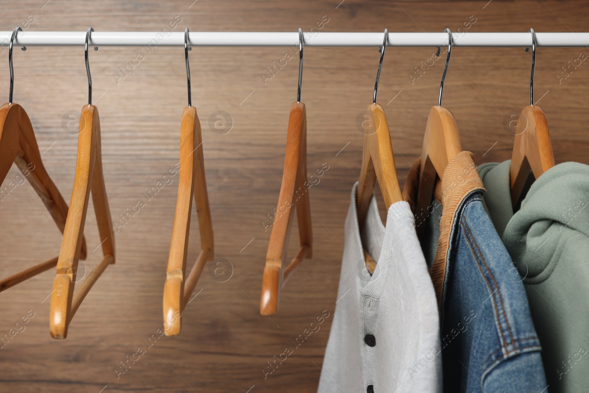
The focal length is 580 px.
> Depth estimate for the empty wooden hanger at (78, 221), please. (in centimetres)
43.4 centimetres
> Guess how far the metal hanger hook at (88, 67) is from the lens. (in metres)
0.464 metres
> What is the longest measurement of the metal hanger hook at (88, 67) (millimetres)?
63 millimetres
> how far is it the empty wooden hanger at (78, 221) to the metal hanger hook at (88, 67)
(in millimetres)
126 millimetres
